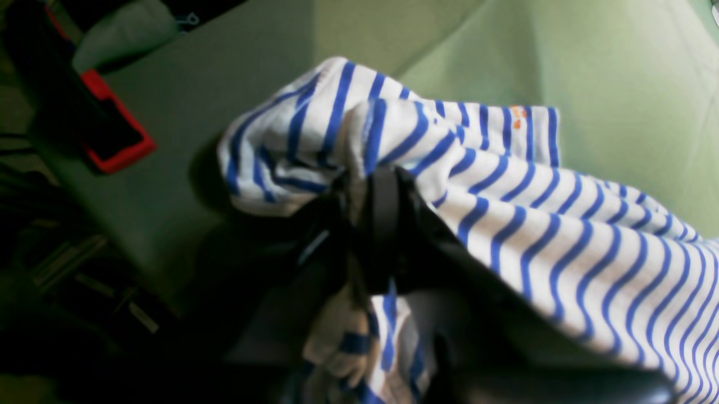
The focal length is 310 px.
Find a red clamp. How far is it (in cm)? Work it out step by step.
Position in the image: (115, 131)
Opposite edges: (40, 110), (92, 69)
Size in the image = √((92 − 40)² + (110 − 69)²) = 66 px
True size ≈ 3.4 cm
Distance = focal length × true size ÷ size in the image = 310 × 3.4 ÷ 66 = 16.0 cm
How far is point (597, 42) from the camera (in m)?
0.285
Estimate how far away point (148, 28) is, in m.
0.191
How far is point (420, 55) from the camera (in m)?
0.229
